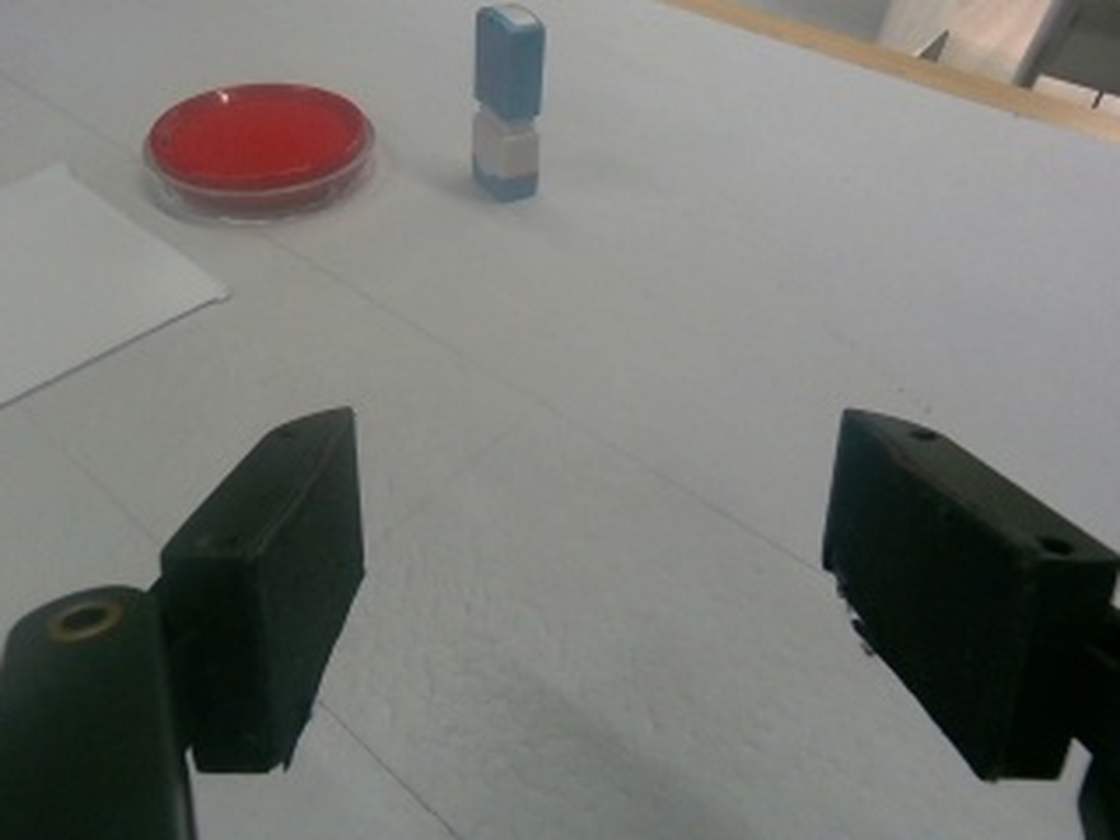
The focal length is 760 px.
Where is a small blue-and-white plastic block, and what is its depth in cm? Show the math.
Pixel: (505, 173)
Endpoints: (476, 101), (539, 104)
Span in pixels = √((539 - 476)² + (104 - 101)²) = 63 px
True span ≈ 2.2 cm
Distance from the camera = focal length · true span / span in pixels = 760 · 2.2 / 63 = 26.5 cm
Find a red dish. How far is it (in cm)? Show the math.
Pixel: (257, 148)
Endpoints: (148, 152), (369, 152)
Span in pixels = 369 - 148 = 221 px
True span ≈ 7.5 cm
Distance from the camera = focal length · true span / span in pixels = 760 · 7.5 / 221 = 25.8 cm
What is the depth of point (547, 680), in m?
0.152
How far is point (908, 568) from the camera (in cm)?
8.2
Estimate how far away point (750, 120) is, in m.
0.333
